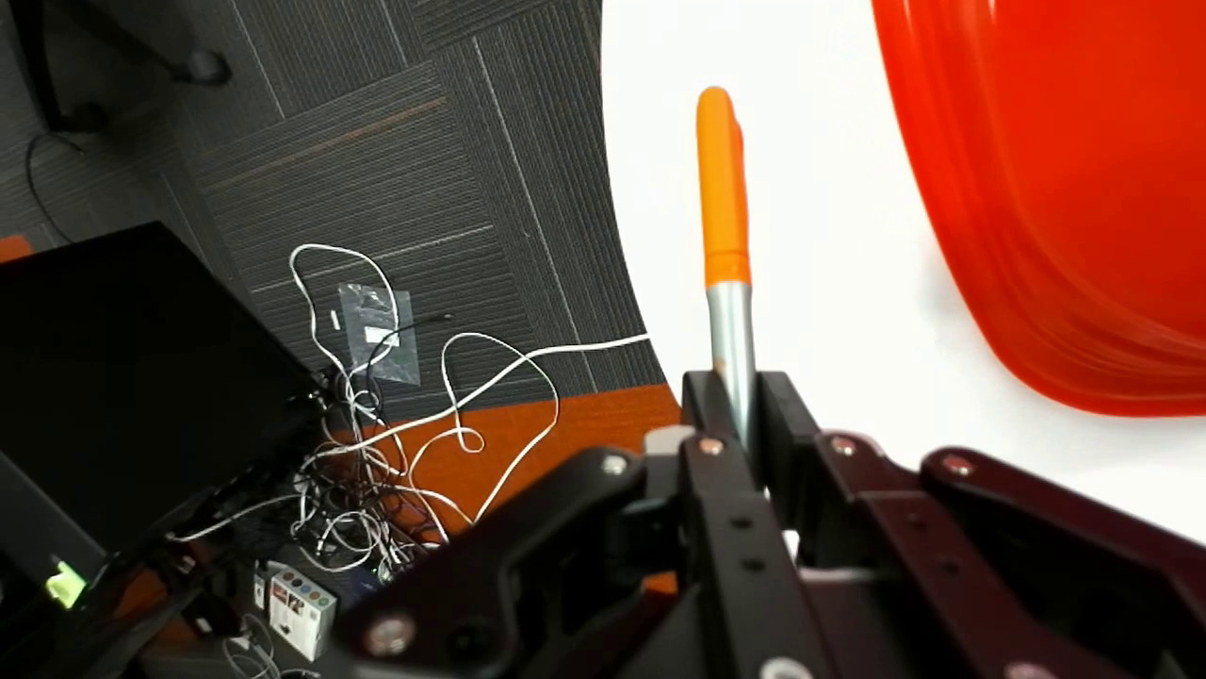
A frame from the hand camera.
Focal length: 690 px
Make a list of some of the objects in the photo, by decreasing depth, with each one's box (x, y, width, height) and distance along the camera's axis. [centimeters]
white box: [268, 568, 69, 93], 184.7 cm
clear plastic bag: [338, 283, 82, 102], 133.6 cm
black monitor: [0, 224, 315, 358], 118.9 cm
black office chair: [8, 0, 223, 133], 118.5 cm
red plastic tray: [873, 0, 333, 416], 22.0 cm

